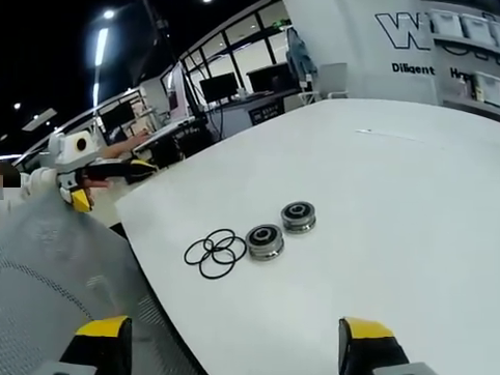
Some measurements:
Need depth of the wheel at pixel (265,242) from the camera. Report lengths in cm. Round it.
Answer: 22 cm.
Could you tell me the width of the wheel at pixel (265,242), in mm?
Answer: 37 mm.
